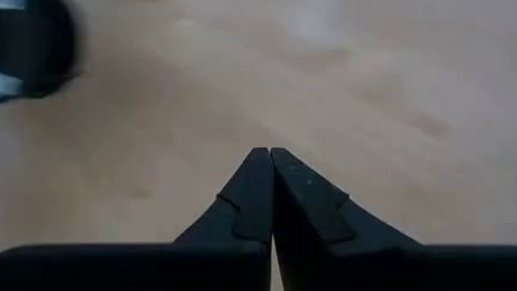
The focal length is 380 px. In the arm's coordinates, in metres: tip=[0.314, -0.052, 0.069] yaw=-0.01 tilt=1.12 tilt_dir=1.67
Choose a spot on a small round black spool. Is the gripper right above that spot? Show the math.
Small round black spool: pixel (4, 35)
Where the gripper would land: (297, 259)
Offset right in the picture ≈ -0.132 m
Offset up in the picture ≈ 0.093 m
Picture right, in the arm's axes = (cos(yaw), sin(yaw)) = (cos(-0.01), sin(-0.01)) = (1.000, -0.010)
Picture up, in the arm's axes = (-sin(yaw), cos(yaw)) = (0.010, 1.000)
Move = offset right * picture right + offset up * picture up = -0.132 * (1.000, -0.010) + 0.093 * (0.010, 1.000) = (-0.131, 0.094) m
Target = tip + move = (0.314, -0.052) + (-0.131, 0.094) = (0.183, 0.042) m
Length of the move = sqrt((-0.131)^2 + 0.094^2) = 0.161 m
Lined up (within 0.02 m)? 0.161 >= 0.02, so no
